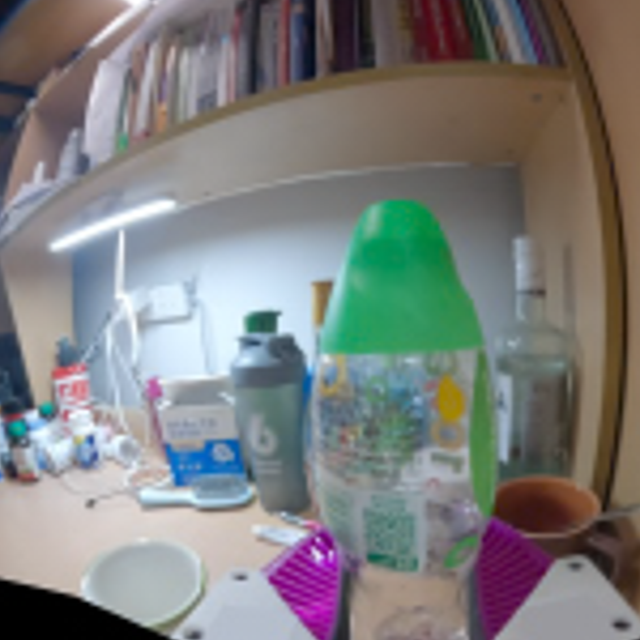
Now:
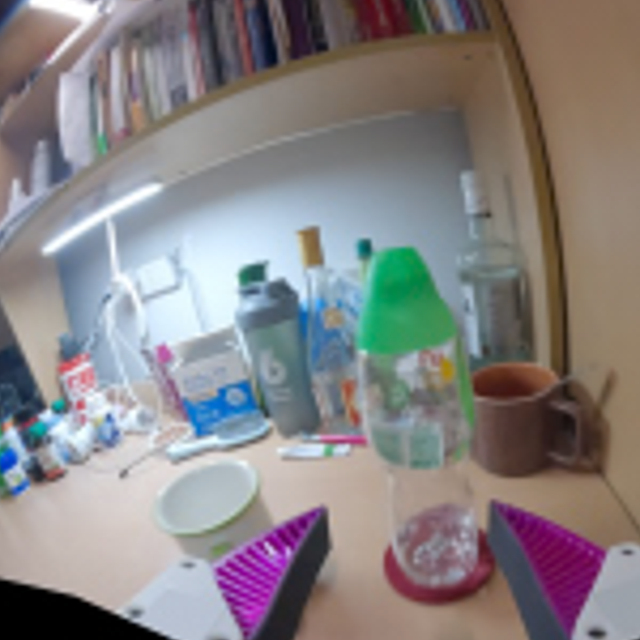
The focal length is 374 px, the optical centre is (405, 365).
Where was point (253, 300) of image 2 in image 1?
[253, 354]
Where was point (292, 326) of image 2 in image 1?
[292, 392]
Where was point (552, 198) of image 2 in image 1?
[622, 279]
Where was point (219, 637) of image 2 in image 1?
on the gripper
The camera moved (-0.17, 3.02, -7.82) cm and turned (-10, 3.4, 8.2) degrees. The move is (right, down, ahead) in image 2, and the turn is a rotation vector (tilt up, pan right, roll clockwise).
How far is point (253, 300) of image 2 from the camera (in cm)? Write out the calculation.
In image 1: (253, 354)
Lens distortion: too large to triangulate
Depth by eye: about 45.3 cm
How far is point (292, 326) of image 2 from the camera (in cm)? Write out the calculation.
In image 1: (292, 392)
Lens distortion: small
Corrected for the turn = (292, 392) rotated by (10, -3.4, -8.2) degrees = (268, 344)
Shift in x = 268 - 292 = -24 px
Pixels from centre = 268 - 405 = -137 px
Depth = (focal length * move right - pixels from centre * move ahead) / shift = (374 * (-0.17) - (-137) * (-7.82)) / (-24) = (-63.58 - 1071.34) / (-24) = -1134.92 / (-24) = 47.3 cm
